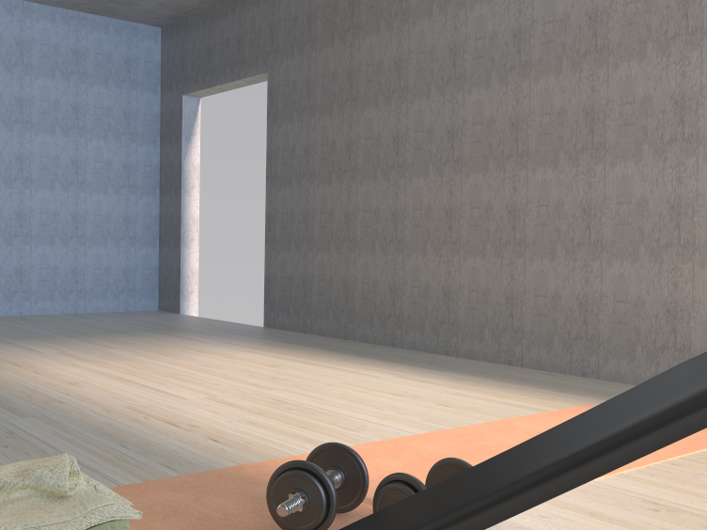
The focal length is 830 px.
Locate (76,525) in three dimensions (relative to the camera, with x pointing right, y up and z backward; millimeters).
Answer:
(-498, -469, -1486)

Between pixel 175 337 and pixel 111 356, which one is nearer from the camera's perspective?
pixel 111 356

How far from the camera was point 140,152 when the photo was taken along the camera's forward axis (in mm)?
8069

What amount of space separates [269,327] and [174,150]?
7.46ft

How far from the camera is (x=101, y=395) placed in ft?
11.8

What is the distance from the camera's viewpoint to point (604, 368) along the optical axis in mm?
4307

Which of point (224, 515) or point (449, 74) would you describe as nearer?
point (224, 515)

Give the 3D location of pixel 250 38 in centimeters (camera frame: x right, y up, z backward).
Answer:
(-85, 187, -693)

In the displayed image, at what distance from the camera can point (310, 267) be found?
20.6 ft

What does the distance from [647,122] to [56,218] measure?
539cm

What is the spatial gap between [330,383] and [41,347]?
7.14 feet

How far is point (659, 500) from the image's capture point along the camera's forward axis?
2232 mm

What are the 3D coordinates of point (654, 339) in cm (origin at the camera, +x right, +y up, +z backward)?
(148, -37, -409)

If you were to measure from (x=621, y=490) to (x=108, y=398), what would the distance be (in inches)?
84.7

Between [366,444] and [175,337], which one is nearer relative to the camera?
[366,444]

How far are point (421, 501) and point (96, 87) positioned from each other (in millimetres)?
7235

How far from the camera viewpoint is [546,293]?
4.60 metres

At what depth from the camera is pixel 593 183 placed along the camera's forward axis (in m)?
4.37

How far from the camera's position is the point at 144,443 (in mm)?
2748

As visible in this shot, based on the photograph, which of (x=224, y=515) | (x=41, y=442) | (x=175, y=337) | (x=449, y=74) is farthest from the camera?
(x=175, y=337)

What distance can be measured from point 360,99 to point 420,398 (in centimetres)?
279

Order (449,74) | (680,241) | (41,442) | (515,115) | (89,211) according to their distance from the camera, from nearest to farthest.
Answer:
(41,442), (680,241), (515,115), (449,74), (89,211)

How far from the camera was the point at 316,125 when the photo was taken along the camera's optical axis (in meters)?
6.23
